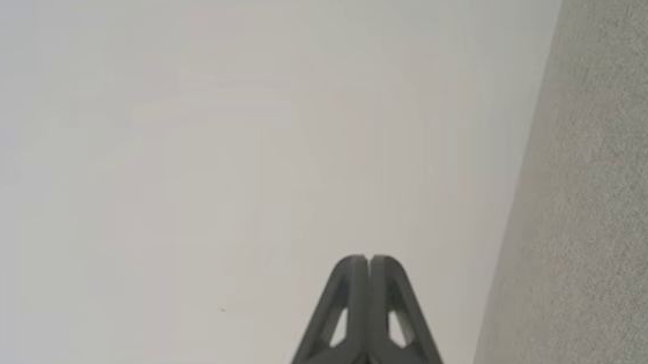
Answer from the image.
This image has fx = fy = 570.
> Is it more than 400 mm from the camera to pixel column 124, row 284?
yes
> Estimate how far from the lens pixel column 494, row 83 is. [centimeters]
Maybe 54.0 cm.
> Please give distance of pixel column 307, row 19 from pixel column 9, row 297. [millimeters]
approx 443 mm
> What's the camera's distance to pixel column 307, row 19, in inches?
Approximately 20.3 in.
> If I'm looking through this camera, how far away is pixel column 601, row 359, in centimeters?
About 26.2 cm from the camera.
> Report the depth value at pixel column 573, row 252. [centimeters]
Roughly 29.9 cm from the viewpoint.
